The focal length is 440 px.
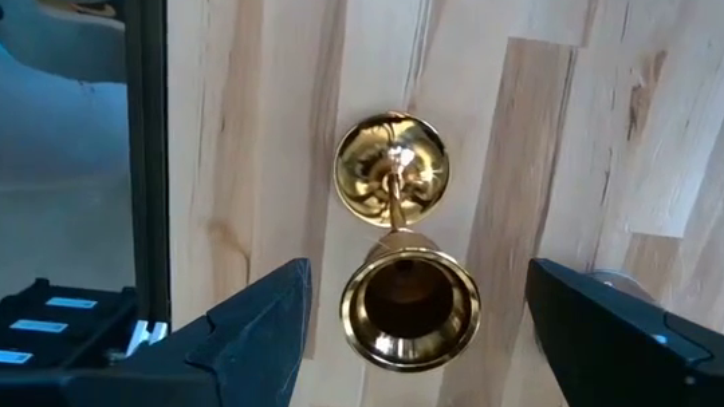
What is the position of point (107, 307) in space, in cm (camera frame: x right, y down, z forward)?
(-26.0, 10.7, 45.9)

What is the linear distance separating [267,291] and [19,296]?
0.51 m

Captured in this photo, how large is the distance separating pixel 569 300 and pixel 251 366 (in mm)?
61

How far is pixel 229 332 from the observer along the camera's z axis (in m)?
0.07

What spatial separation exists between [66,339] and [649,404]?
47.3 centimetres

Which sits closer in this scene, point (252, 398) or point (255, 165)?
point (252, 398)

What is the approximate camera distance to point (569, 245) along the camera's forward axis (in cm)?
26.2

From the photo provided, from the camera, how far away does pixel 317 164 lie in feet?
0.83

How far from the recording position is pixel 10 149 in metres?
1.06

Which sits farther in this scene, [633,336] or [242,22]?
[242,22]

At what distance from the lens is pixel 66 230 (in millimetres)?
1134

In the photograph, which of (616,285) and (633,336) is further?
(616,285)

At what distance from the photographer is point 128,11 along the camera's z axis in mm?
235

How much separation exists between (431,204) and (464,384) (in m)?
0.13

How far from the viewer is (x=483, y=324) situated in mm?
280

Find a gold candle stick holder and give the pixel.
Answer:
[394,232]

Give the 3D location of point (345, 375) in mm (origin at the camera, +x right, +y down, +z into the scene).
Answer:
(-11, 117, 296)

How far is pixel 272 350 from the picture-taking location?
0.08 meters
